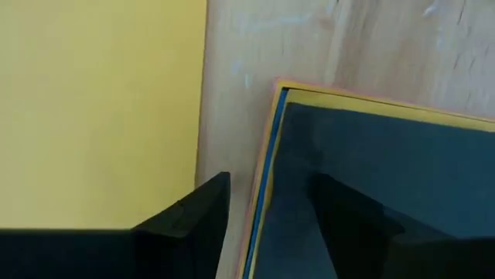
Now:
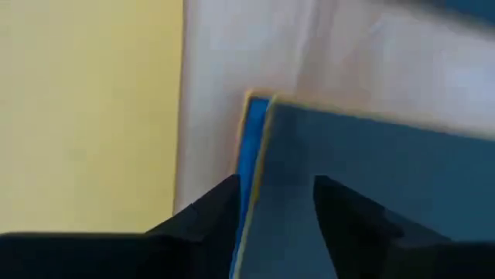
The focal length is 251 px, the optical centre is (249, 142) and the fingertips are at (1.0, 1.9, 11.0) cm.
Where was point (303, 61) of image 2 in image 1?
[345, 44]
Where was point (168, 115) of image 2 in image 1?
[189, 109]
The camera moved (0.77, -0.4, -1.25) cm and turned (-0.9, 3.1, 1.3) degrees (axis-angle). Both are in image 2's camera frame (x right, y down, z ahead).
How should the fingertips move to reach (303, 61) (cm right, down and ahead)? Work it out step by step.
In image 1: (345, 44)
Lens distortion: small
With the camera's turn undone = (345, 44) rotated by (0.9, -3.1, -1.3) degrees = (328, 39)
Parallax in x = 328 - 303 = 25 px
Pixels from centre = 328 - 249 = 79 px
Depth = (focal length * move right - pixels from centre * move ahead) / parallax = (251 * 0.77 - 79 * (-1.25)) / 25 = (193.27 - (-98.75)) / 25 = 292.02 / 25 = 11.7 cm
Right of the camera = (x - centre x) * depth / focal length = (303 - 249) * 11.7 / 251 = 2.5 cm
Down from the camera = (y - centre y) * depth / focal length = (61 - 142) * 11.7 / 251 = -3.8 cm
Offset = (right, down, depth) - fingertips = (2.5, -3.8, 11.7) - (1.0, 1.9, 11.0) = (1.5, -5.7, 0.7) cm
Would the fingertips close on that exact spot? no
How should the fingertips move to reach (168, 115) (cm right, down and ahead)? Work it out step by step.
In image 1: (189, 109)
Lens distortion: small
With the camera's turn undone = (189, 109) rotated by (0.9, -3.1, -1.3) degrees = (173, 106)
Parallax in y = 106 - 115 = -9 px, too small to triangulate
Depth by eye ~ 12.0 cm
Right of the camera = (x - centre x) * depth / focal length = (168 - 249) * 12.0 / 251 = -3.9 cm
Down from the camera = (y - centre y) * depth / focal length = (115 - 142) * 12.0 / 251 = -1.3 cm
Offset = (right, down, depth) - fingertips = (-3.9, -1.3, 12.0) - (1.0, 1.9, 11.0) = (-4.9, -3.2, 1.0) cm
Would the fingertips close on that exact spot? no
